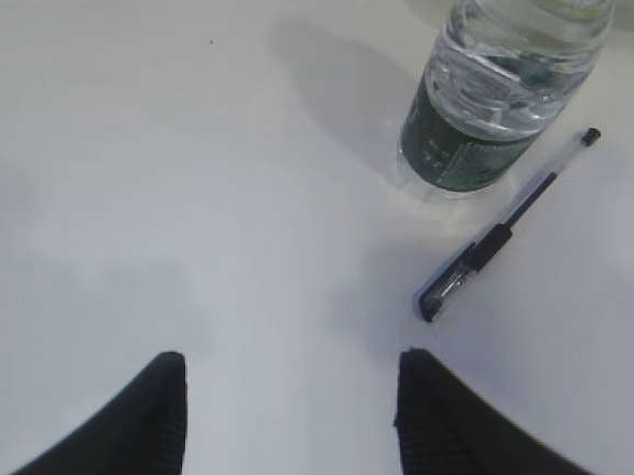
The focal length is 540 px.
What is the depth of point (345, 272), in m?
0.30
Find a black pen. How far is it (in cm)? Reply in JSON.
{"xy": [477, 254], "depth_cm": 29.5}
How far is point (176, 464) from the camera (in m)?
0.11
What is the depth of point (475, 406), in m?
0.09
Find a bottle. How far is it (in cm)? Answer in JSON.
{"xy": [509, 61], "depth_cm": 19.3}
